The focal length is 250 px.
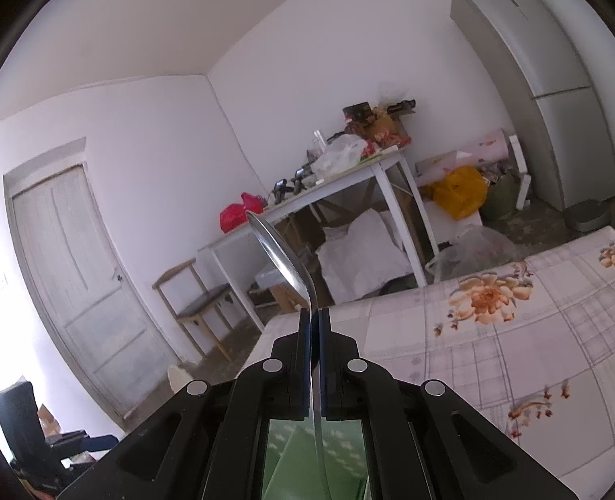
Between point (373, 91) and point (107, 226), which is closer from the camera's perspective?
point (107, 226)

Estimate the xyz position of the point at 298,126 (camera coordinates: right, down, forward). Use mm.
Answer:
(-86, -1085, 1994)

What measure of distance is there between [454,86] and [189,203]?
2.274 m

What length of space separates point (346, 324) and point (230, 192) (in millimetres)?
2097

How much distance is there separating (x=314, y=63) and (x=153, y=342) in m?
2.627

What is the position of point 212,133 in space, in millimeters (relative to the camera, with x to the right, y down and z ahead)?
(-977, -1188, 2192)

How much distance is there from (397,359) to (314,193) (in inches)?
27.65

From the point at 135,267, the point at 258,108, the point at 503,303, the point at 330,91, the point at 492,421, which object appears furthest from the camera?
the point at 258,108

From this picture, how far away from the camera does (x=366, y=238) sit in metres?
1.402

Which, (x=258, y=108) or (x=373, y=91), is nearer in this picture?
(x=373, y=91)

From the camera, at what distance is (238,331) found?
183.0 cm

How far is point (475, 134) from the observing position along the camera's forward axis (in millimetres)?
1320

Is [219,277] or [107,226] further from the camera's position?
[219,277]

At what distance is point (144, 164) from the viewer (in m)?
1.627

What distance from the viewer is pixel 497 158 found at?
1.161 m

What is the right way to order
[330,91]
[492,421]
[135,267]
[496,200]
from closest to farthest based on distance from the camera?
1. [492,421]
2. [496,200]
3. [135,267]
4. [330,91]

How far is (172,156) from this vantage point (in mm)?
1835

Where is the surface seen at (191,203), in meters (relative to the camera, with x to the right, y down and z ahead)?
(-0.986, -0.401, 1.921)

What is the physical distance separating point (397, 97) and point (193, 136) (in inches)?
72.09

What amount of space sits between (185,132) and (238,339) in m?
1.910

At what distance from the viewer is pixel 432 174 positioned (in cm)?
146.1

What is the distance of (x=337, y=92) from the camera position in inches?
66.54

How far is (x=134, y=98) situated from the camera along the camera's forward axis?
1.547 metres
